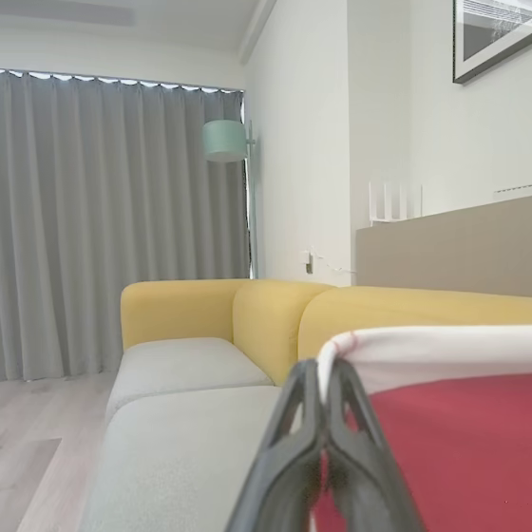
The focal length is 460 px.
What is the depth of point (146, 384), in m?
1.611
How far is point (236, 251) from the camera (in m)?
3.676
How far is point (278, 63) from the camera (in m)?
2.627
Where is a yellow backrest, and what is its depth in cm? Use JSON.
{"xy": [346, 310], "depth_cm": 125.3}
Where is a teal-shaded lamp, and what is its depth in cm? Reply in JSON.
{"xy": [224, 134], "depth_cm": 297.8}
